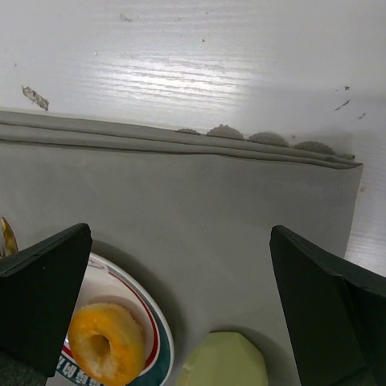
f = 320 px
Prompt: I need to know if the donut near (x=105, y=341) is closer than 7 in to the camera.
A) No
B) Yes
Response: A) No

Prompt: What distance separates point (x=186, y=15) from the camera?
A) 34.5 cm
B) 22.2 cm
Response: B) 22.2 cm

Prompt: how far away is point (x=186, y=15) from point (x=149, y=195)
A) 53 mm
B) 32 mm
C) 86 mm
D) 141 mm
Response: D) 141 mm

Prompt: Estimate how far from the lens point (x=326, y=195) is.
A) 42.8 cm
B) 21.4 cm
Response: B) 21.4 cm

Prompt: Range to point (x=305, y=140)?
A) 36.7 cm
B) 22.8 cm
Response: B) 22.8 cm

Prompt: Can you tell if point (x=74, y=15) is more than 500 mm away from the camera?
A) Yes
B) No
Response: B) No

